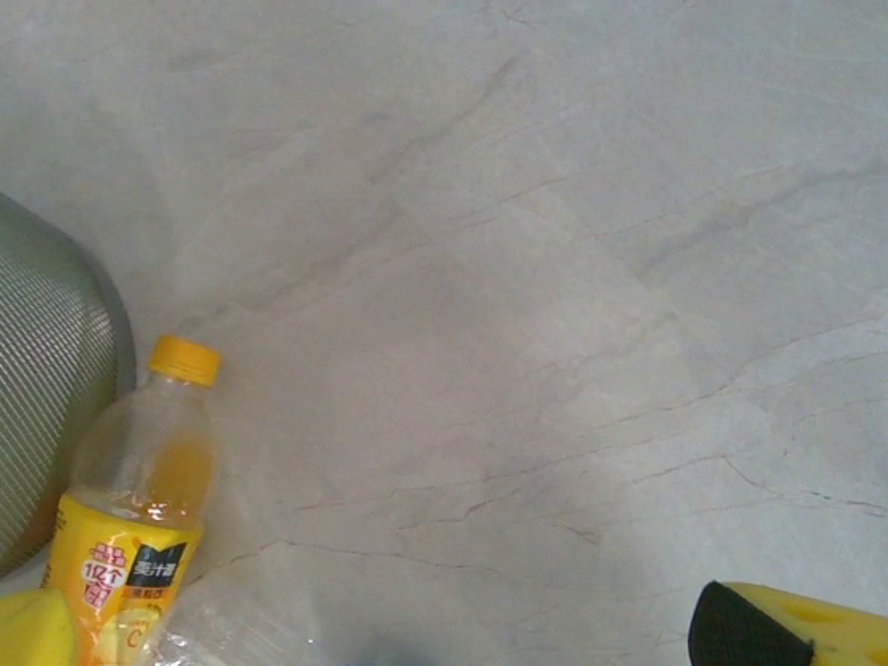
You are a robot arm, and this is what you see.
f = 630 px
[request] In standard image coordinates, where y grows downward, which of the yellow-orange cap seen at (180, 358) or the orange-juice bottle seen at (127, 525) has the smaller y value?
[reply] the yellow-orange cap
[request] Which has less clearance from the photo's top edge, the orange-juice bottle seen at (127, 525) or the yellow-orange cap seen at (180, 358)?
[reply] the yellow-orange cap
